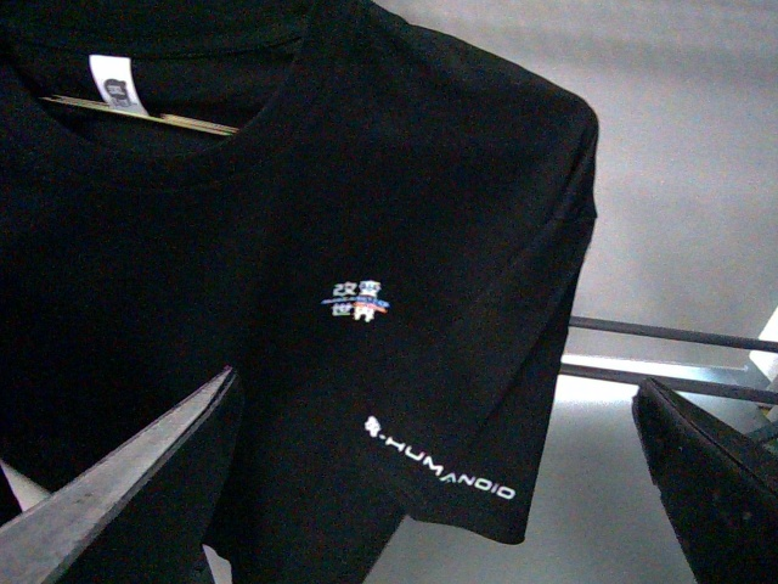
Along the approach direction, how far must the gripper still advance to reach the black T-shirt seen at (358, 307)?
17.4 cm forward.
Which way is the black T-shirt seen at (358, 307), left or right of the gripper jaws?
Confirmed: left.
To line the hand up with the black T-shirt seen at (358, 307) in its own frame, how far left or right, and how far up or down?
It's 2.9 cm left and 8.5 cm down in the gripper's frame.
